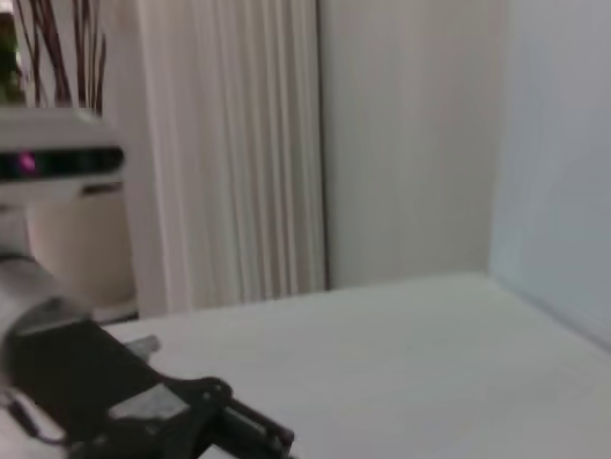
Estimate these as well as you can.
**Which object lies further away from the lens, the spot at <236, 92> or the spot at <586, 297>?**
the spot at <236, 92>

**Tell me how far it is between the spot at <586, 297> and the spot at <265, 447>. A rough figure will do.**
approx. 0.4m

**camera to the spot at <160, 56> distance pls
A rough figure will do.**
approx. 1.7m

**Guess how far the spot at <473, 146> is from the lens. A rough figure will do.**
approx. 1.2m

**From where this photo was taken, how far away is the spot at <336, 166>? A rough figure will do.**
approx. 1.9m

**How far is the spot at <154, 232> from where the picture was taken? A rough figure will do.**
approx. 1.9m

